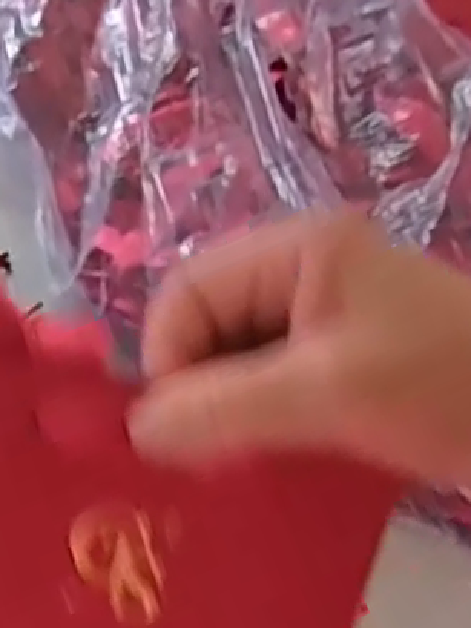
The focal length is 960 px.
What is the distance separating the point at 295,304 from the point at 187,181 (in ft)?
0.79

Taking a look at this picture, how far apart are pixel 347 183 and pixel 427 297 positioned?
0.26 meters

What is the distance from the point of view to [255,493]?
0.26 meters

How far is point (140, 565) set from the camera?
26.5cm

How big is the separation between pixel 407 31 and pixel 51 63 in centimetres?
21.5

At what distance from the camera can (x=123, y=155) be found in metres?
0.52

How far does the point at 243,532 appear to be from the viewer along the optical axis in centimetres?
26.5

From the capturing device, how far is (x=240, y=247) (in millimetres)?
265

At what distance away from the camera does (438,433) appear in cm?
25.4

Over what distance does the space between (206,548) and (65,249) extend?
0.29 meters

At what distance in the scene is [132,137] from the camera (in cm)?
52.0

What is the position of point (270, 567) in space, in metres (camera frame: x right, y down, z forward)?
(0.010, 0.071, 0.269)

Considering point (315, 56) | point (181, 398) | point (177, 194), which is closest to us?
point (181, 398)

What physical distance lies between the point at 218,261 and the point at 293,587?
3.71 inches

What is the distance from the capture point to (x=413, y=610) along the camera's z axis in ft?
1.74

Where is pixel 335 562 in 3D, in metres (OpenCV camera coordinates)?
(0.028, 0.070, 0.270)

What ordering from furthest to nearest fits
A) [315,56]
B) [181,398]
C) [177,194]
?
1. [315,56]
2. [177,194]
3. [181,398]

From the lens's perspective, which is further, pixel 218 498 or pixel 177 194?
pixel 177 194

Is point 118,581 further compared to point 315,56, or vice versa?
point 315,56

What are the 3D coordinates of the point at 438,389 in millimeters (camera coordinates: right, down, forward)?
(51, 19, 249)

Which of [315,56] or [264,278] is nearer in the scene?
[264,278]

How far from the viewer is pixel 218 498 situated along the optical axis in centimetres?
26.3

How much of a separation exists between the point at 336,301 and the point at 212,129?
280 millimetres
